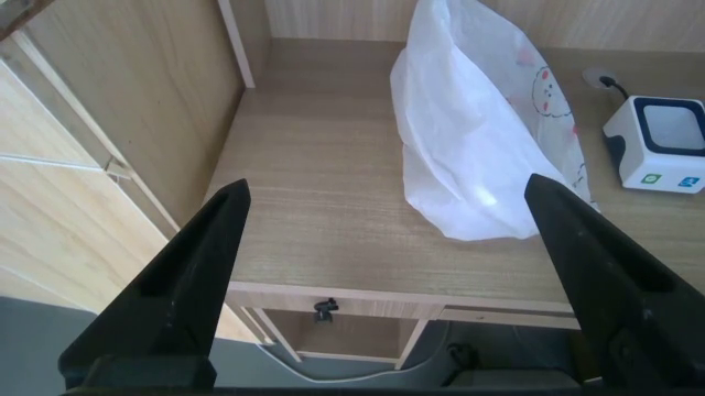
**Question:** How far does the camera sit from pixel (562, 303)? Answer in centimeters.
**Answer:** That's 37.8 cm.

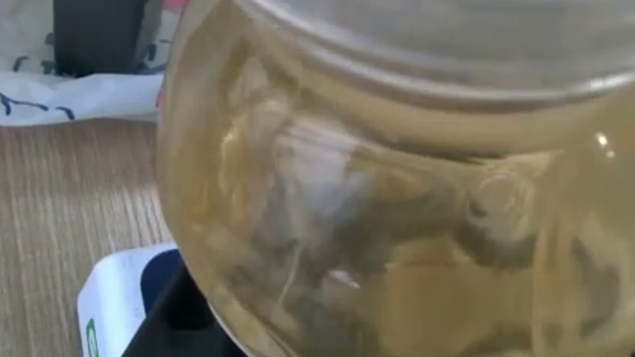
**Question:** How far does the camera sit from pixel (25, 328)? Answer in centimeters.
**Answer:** That's 17.6 cm.

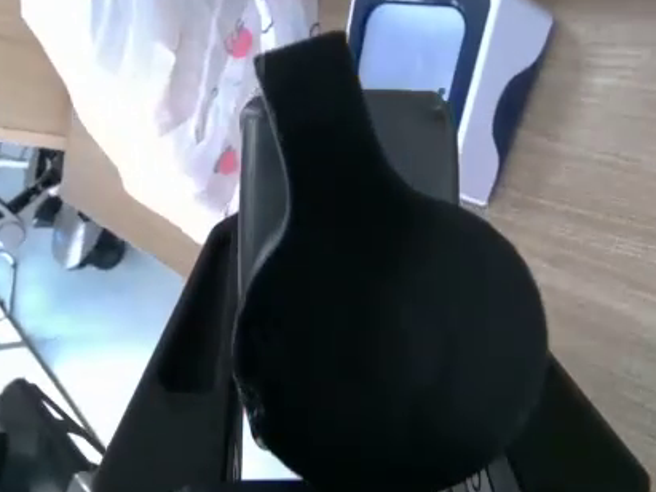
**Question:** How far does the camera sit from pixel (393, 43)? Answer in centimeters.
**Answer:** That's 28.6 cm.

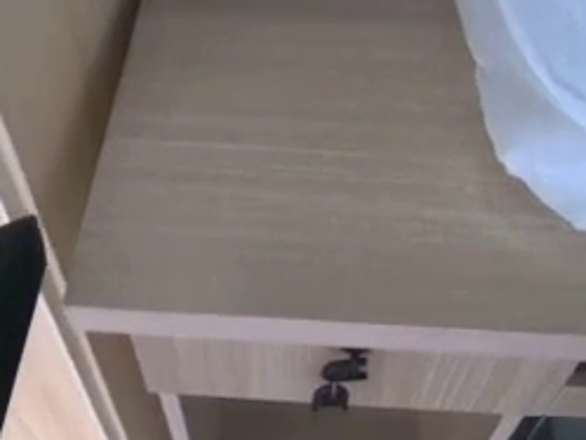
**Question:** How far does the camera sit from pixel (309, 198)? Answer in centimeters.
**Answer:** That's 47.7 cm.

